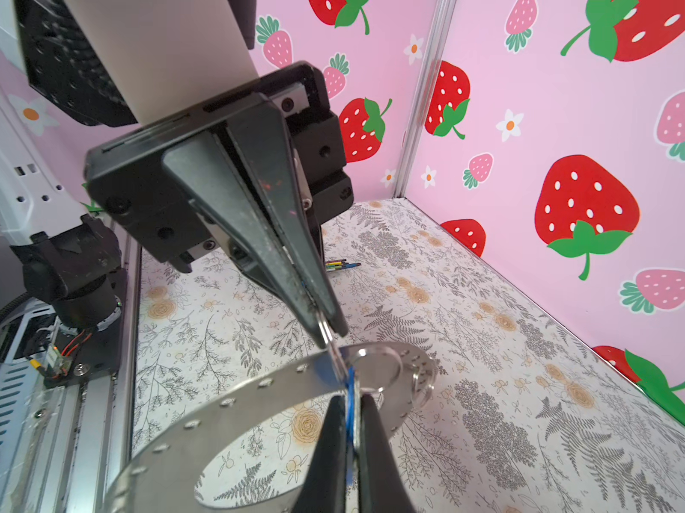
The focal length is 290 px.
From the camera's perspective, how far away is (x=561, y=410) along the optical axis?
421mm

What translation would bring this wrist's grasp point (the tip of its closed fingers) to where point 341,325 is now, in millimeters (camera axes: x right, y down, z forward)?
(-3, -29, -9)

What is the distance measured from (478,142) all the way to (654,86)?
317 mm

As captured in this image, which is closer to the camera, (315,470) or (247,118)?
(315,470)

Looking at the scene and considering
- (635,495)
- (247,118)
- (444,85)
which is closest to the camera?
(247,118)

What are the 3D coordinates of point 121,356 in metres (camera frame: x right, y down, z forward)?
(-0.296, 0.126, 0.402)

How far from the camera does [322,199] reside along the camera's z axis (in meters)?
0.153

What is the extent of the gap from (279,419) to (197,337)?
6.91 inches

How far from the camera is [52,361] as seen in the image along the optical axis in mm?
362

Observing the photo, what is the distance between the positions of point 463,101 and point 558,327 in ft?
1.784

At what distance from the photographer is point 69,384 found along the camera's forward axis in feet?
1.191

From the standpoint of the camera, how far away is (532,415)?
40.9 cm

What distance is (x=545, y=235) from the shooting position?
596 mm

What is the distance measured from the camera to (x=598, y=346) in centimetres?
53.8

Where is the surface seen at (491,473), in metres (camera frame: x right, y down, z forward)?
(0.181, 0.245, 0.346)

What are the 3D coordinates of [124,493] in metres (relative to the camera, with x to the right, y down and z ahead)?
(-0.072, 0.074, 0.101)

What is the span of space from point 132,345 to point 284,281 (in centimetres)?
45.5

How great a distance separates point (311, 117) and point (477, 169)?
69.4 cm

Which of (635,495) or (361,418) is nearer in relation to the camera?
(361,418)

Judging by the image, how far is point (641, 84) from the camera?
0.433 metres

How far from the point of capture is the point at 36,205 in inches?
12.57

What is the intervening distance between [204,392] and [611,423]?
0.580 metres

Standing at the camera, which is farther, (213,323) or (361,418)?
(213,323)

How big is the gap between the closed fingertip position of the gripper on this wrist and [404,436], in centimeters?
32.8

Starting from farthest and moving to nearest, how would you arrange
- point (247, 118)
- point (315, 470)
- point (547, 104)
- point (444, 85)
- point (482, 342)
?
point (444, 85), point (547, 104), point (482, 342), point (247, 118), point (315, 470)

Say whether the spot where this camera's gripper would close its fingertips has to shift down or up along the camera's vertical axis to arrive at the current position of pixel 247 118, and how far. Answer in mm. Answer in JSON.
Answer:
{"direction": "up", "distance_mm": 95}

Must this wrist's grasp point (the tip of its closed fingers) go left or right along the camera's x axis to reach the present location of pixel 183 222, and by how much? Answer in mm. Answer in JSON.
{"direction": "left", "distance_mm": 73}
